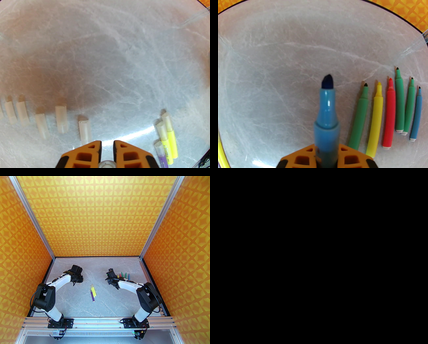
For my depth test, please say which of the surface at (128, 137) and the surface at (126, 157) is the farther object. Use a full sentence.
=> As for the surface at (128, 137) and the surface at (126, 157), the farther away is the surface at (128, 137).
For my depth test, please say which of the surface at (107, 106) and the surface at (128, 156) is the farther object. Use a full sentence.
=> As for the surface at (107, 106) and the surface at (128, 156), the farther away is the surface at (107, 106).
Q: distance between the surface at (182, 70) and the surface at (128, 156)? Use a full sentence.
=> A string stretched from the surface at (182, 70) to the surface at (128, 156) would measure 19 cm.
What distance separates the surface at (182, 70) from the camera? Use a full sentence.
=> Measured from the camera, the surface at (182, 70) is 17 cm away.
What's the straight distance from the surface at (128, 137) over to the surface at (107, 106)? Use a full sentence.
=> Taking depth into account, the surface at (128, 137) and the surface at (107, 106) are 6 cm apart.
